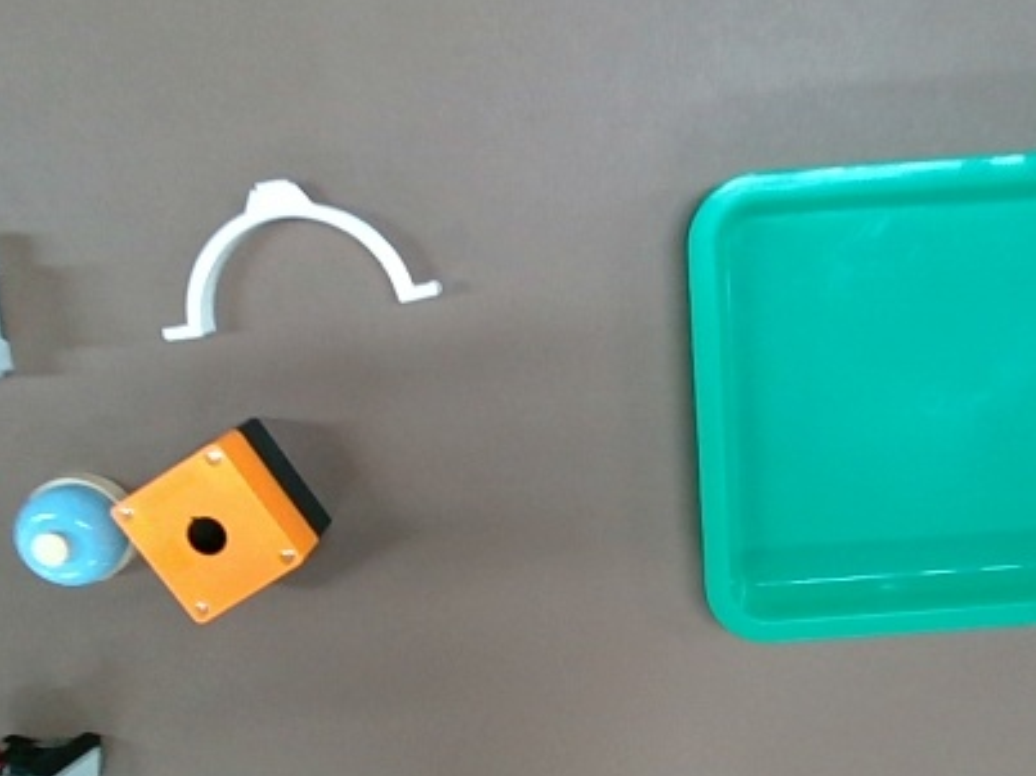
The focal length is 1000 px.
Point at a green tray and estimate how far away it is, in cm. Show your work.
Position in the image: (1003, 379)
Edge pixels: (999, 154), (1030, 624)
Size in the image = √((1030 - 999)² + (624 - 154)²) = 471 px
Real size ≈ 26.8 cm
Distance from the camera = focal length × real size / size in the image = 1000 × 26.8 / 471 = 56.9 cm
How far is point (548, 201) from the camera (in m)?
0.538
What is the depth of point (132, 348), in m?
0.563
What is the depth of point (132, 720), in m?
0.631
